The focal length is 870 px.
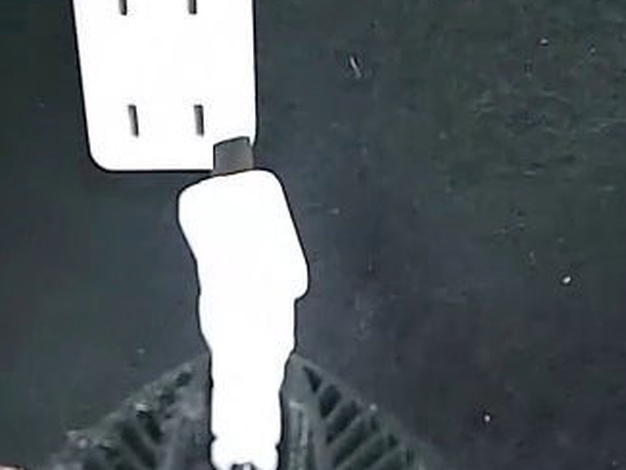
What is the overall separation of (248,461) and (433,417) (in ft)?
0.279

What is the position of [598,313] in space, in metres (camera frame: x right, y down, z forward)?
(0.061, 0.017, 0.188)

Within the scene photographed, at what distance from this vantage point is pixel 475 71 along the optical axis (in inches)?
6.66

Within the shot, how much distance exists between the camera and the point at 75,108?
169 mm

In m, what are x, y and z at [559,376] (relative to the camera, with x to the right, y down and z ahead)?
(0.055, 0.032, 0.193)

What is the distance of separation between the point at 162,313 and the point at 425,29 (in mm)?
79

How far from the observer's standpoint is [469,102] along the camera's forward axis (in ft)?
0.562

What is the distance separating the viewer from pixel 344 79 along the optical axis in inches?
6.65

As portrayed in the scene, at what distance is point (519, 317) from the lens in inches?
7.40

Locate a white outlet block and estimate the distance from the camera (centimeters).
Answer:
(162,22), 14.7 centimeters

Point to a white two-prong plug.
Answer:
(242, 290)

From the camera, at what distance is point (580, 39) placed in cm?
16.8

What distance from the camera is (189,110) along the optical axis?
15.2 centimetres

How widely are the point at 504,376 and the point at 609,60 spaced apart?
2.77 inches

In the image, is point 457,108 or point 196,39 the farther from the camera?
point 457,108

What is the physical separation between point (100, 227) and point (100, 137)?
30mm

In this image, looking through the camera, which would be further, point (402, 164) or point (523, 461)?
point (523, 461)

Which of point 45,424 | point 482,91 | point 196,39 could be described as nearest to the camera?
point 196,39

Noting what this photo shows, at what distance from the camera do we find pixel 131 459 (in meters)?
0.103
